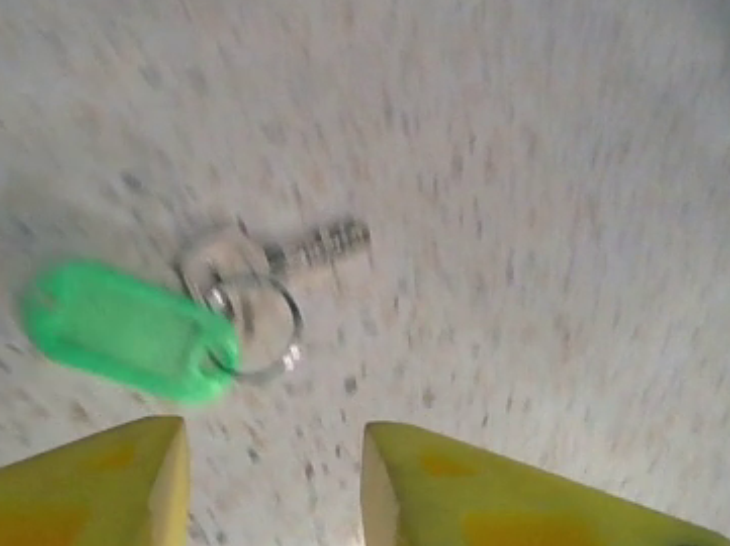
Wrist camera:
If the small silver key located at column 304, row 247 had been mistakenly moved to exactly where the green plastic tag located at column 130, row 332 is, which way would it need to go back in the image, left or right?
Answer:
right
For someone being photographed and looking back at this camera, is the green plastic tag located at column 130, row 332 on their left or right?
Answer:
right
